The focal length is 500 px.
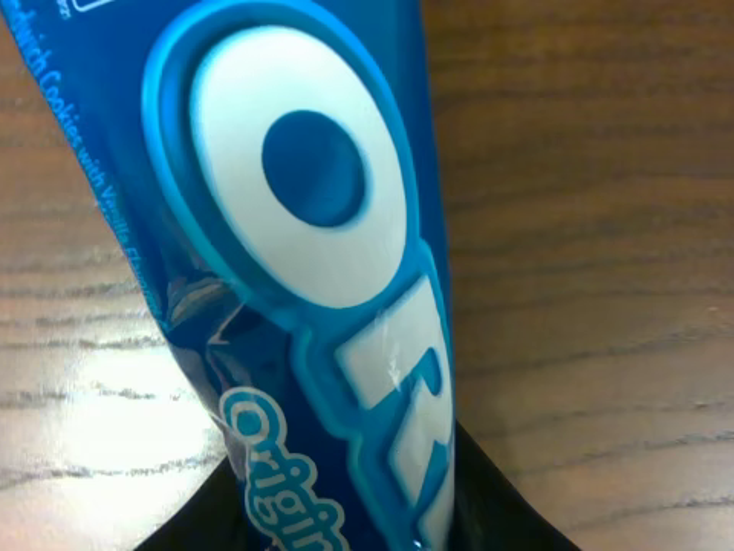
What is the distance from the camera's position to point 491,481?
71mm

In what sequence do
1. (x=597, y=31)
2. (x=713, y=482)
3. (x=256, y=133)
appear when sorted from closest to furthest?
(x=256, y=133) → (x=597, y=31) → (x=713, y=482)

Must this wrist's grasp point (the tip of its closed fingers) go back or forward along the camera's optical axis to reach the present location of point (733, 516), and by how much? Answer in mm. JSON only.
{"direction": "forward", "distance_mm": 18}

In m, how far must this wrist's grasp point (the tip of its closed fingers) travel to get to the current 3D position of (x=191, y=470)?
0.038

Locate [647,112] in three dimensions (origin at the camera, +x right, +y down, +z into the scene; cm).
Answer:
(5.1, -3.0, 9.2)

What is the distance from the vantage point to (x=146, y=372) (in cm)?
10.1

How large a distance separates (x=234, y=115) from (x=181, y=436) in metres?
0.078

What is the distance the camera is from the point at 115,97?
5.0 cm

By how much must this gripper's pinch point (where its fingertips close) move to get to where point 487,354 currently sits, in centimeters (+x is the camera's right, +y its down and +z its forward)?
(2.7, -1.8, 0.7)

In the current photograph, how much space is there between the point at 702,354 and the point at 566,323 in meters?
0.030

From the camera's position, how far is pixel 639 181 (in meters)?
0.095

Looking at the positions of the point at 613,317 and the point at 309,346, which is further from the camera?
the point at 613,317

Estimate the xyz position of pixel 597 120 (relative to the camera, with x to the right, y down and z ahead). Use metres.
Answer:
(0.042, -0.029, 0.092)

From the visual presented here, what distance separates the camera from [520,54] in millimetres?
89

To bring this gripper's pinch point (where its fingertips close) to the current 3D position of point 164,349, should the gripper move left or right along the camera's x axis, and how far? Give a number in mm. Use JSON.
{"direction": "left", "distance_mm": 38}

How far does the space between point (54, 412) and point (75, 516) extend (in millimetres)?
26

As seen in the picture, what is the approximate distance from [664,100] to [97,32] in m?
0.092

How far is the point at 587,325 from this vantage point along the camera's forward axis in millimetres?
101

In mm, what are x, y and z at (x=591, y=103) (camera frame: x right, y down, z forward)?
(41, -31, 91)

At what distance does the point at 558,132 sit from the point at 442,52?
2.6 cm

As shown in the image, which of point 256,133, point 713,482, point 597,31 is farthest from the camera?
point 713,482

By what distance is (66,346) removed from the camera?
9.9 centimetres

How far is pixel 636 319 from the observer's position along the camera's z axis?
0.101 meters

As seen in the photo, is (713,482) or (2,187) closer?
(2,187)

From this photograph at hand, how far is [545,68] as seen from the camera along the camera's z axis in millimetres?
89

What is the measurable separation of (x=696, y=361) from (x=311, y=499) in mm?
87
